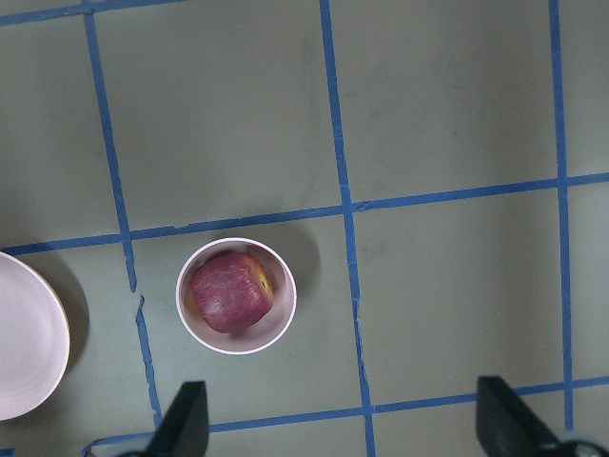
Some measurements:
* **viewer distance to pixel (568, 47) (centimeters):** 46
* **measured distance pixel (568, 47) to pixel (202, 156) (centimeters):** 40
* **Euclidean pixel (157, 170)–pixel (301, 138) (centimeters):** 16
